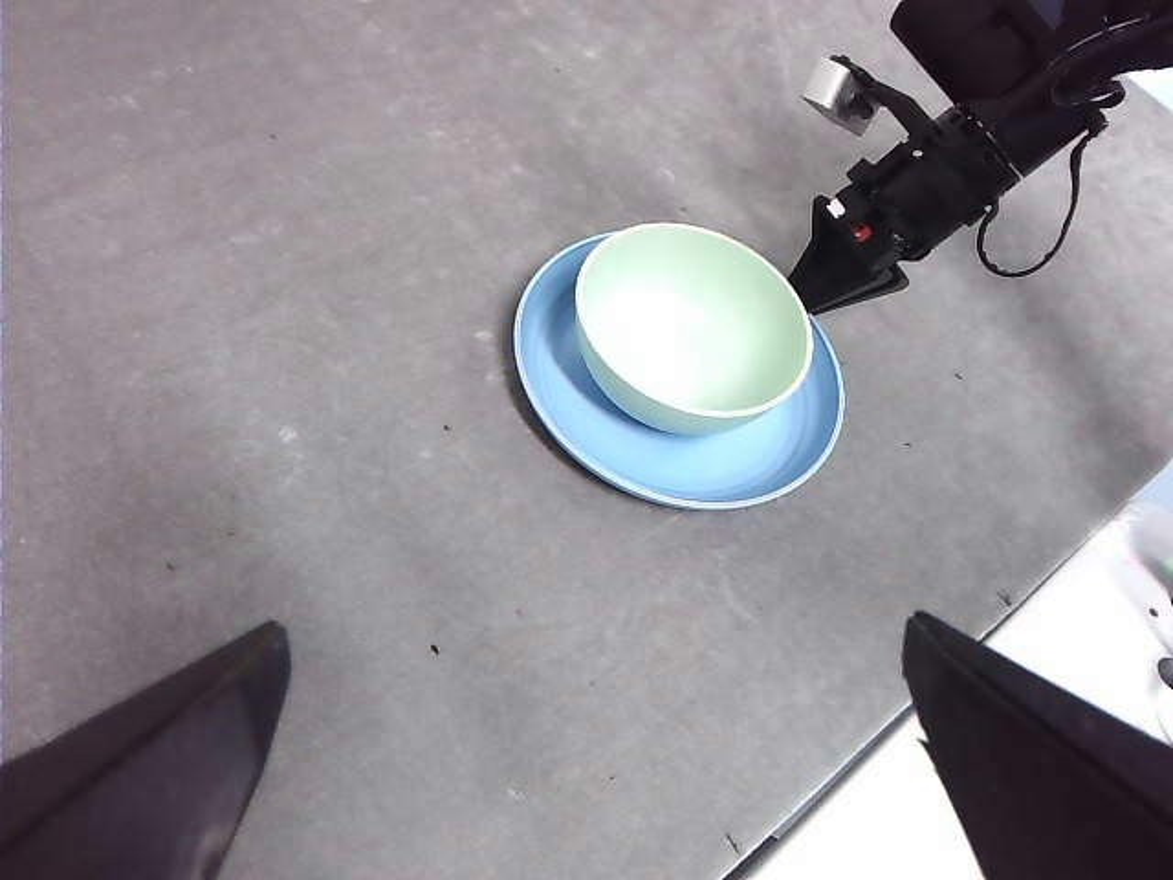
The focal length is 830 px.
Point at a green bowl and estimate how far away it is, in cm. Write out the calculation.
Pixel: (693, 330)
Edge pixels: (578, 329), (811, 329)
Apparent size = 811 - 578 = 233 px
True size ~ 13.5 cm
Depth = focal length * true size / apparent size = 830 * 13.5 / 233 = 48.1 cm
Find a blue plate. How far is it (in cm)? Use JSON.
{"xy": [746, 466], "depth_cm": 47.4}
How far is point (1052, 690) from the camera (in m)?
0.096
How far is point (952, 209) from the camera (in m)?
0.454
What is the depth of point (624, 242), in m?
0.480
